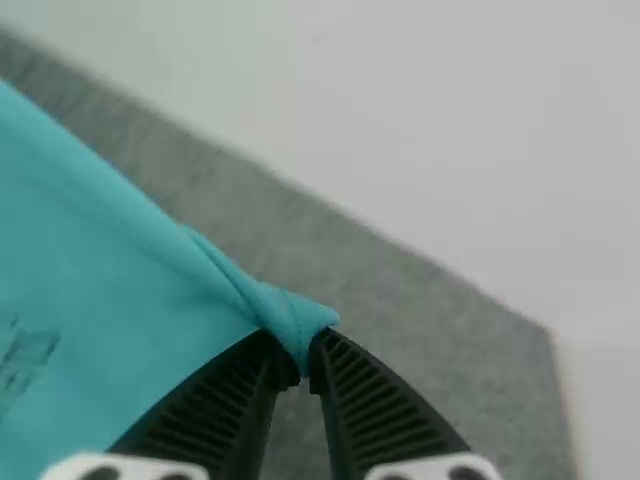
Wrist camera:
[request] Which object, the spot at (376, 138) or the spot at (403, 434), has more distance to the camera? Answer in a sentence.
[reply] It would be the spot at (376, 138).
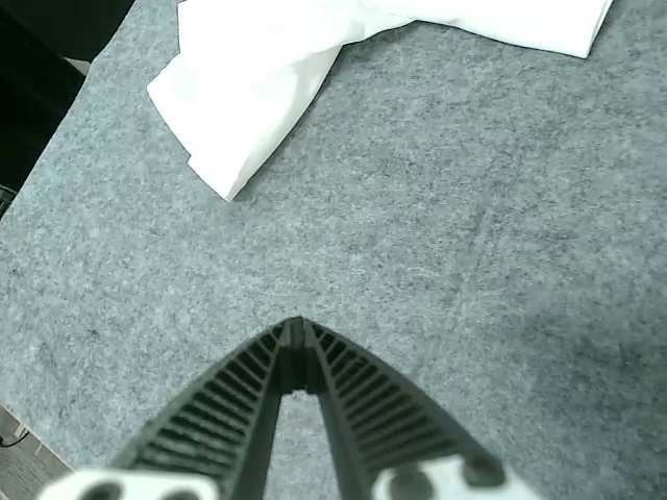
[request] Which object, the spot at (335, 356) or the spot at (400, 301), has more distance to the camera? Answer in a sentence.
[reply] It would be the spot at (400, 301).
